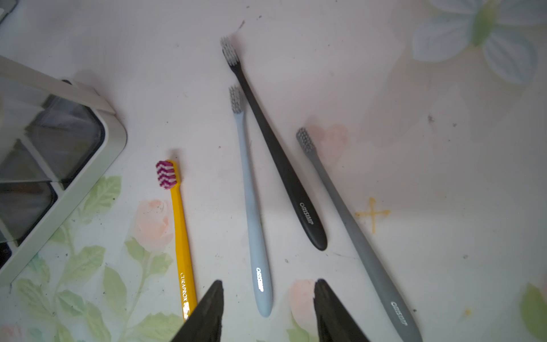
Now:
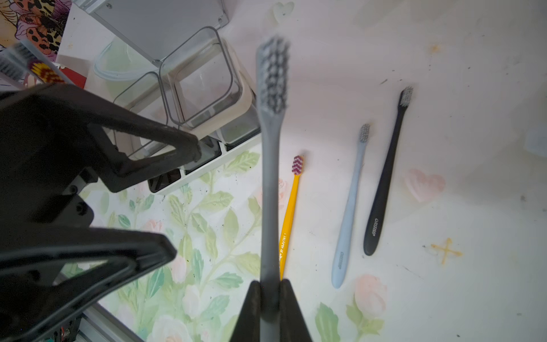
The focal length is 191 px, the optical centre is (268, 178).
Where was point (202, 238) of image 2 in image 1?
[83, 321]
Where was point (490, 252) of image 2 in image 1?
[417, 196]
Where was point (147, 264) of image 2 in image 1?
moved
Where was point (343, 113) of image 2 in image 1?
[207, 82]
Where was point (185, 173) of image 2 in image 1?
[17, 243]
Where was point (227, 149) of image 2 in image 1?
[64, 186]
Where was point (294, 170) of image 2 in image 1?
[162, 183]
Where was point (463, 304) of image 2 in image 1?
[408, 271]
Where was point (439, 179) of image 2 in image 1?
[340, 129]
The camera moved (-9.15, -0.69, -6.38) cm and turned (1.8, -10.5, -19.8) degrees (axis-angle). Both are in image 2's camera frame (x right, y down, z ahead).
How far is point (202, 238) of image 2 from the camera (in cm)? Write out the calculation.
Match in image 1: (83, 321)
Lens distortion: small, but non-square pixels can throw off triangulation
Depth by eye: about 29.7 cm
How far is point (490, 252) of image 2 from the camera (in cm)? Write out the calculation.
Match in image 1: (417, 196)
Lens distortion: small
With the camera's turn undone = (417, 196) rotated by (-1.8, 10.5, 19.8) degrees = (464, 272)
Shift in x = 464 - 490 = -26 px
Pixels from centre = 464 - 268 = 196 px
Depth = (focal length * move right - pixels from centre * move ahead) / shift = (191 * (-9.15) - 196 * (-6.38)) / (-26) = (-1747.65 - (-1250.48)) / (-26) = -497.17 / (-26) = 19.1 cm
